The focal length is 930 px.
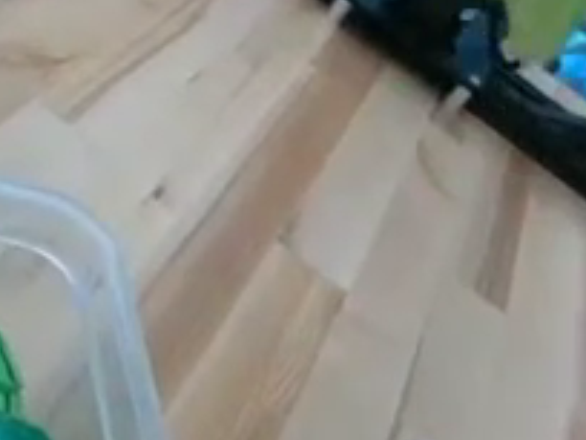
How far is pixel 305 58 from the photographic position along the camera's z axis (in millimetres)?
627

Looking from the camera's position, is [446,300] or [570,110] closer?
[446,300]

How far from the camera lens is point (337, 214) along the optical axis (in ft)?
1.692

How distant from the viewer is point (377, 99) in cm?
64.7

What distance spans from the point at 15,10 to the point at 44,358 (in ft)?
0.812

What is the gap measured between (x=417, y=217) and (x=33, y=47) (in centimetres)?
24.1

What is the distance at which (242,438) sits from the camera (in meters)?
0.355

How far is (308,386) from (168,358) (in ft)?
0.227

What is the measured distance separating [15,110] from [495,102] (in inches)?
16.04

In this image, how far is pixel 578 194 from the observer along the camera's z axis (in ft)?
2.393

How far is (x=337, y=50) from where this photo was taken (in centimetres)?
66.8

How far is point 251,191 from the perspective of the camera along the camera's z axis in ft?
1.578

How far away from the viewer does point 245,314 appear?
410mm

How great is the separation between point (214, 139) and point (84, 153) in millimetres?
90

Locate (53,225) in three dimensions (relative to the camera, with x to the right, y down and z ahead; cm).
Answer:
(-7.4, 0.2, 28.0)

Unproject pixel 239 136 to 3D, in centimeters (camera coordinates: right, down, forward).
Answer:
(-3.1, -4.4, 51.3)

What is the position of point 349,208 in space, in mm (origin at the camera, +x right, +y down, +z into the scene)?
(28, -5, 525)

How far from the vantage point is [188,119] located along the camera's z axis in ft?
1.626

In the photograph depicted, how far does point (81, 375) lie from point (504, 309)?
1.081 feet
